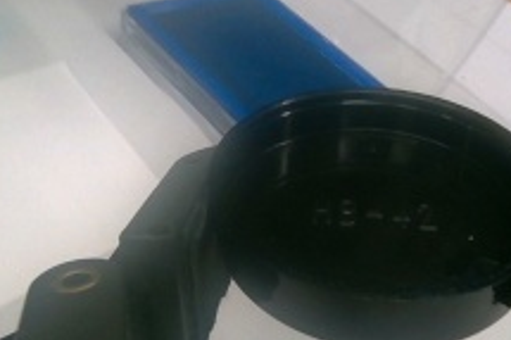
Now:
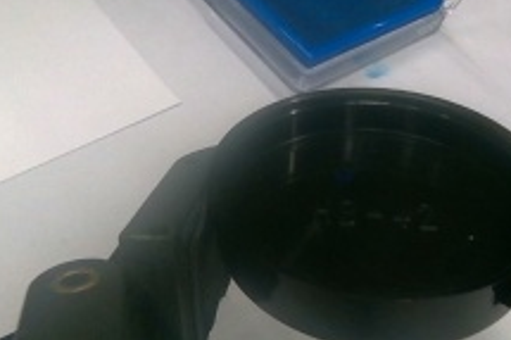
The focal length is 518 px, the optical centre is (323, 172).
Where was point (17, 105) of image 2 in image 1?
[45, 219]
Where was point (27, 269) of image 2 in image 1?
out of view
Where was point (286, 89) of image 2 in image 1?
hidden
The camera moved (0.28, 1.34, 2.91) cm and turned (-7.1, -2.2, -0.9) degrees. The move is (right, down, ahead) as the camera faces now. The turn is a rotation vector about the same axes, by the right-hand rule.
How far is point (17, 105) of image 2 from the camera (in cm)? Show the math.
Same point in image 1: (45, 219)
Lens distortion: small
With the camera's turn undone = (45, 219) rotated by (7.1, 2.2, 0.9) degrees = (71, 150)
Shift in x = 71 - 17 = 54 px
Pixels from centre = 71 - 323 = -252 px
Depth = (focal length * move right - pixels from centre * move ahead) / shift = (518 * 0.28 - (-252) * 2.91) / 54 = (145.04 - (-733.32)) / 54 = 878.36 / 54 = 16.3 cm
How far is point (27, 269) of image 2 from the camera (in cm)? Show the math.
Same point in image 1: out of view, so can't triangulate
Estimated depth ≈ 13.4 cm
